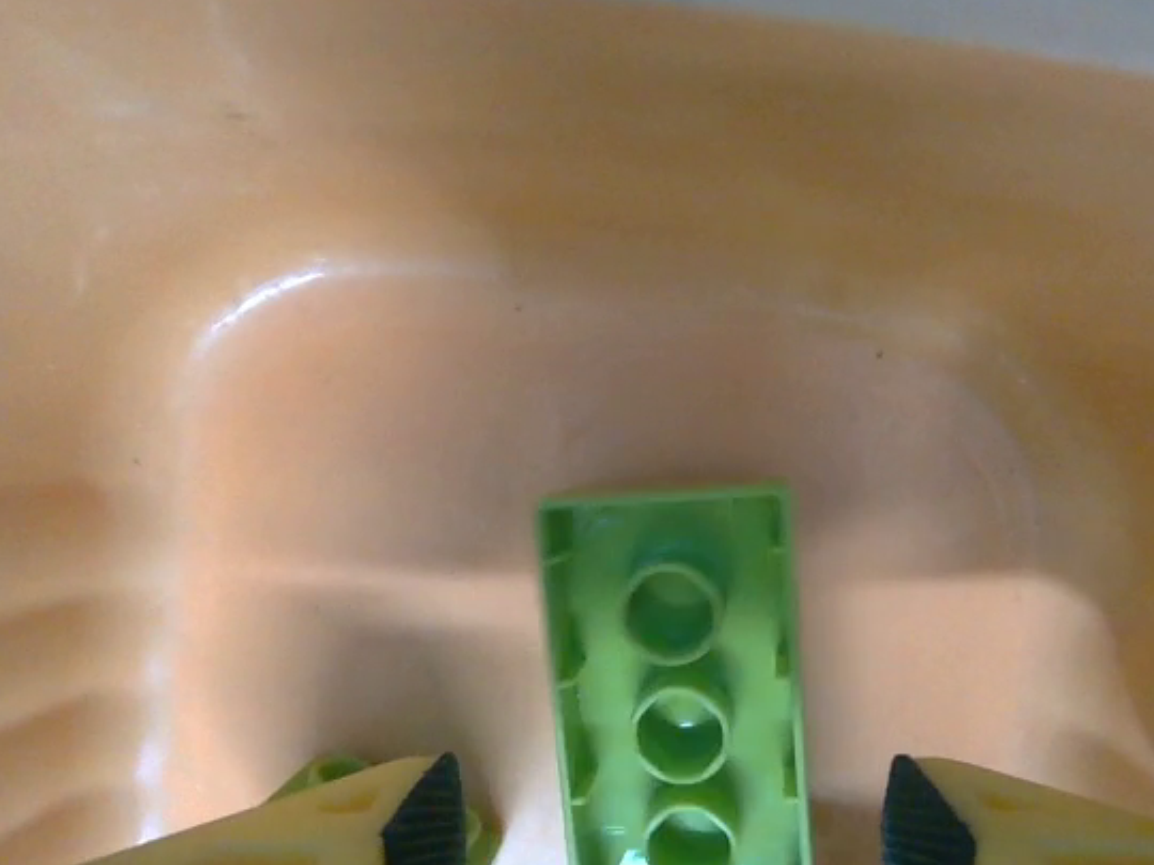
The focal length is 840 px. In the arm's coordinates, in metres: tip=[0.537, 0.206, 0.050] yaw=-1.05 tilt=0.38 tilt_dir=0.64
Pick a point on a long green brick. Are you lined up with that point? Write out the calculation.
Long green brick: pixel (676, 727)
Spot straight below the gripper: (677, 758)
Offset right in the picture ≈ 0.000 m
Offset up in the picture ≈ 0.002 m
Picture right, in the arm's axes = (cos(yaw), sin(yaw)) = (cos(-1.05), sin(-1.05)) = (0.498, -0.867)
Picture up, in the arm's axes = (-sin(yaw), cos(yaw)) = (0.867, 0.498)
Move = offset right · picture right + offset up · picture up = 0.000 · (0.498, -0.867) + 0.002 · (0.867, 0.498) = (0.002, 0.001) m
New position = tip + move = (0.537, 0.206) + (0.002, 0.001) = (0.539, 0.207) m
Length of the move = √(0.002² + 0.001²) = 0.002 m
Lined up (within 0.02 m)? 0.002 < 0.02, so yes
